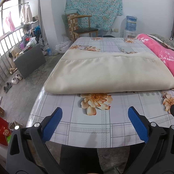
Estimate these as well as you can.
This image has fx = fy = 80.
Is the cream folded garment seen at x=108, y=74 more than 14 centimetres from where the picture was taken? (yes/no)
yes
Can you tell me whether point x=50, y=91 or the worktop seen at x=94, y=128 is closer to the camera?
worktop seen at x=94, y=128
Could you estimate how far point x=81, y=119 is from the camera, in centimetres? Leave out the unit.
19.9
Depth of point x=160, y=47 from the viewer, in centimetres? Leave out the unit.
39.2
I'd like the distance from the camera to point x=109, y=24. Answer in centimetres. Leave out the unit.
147.3
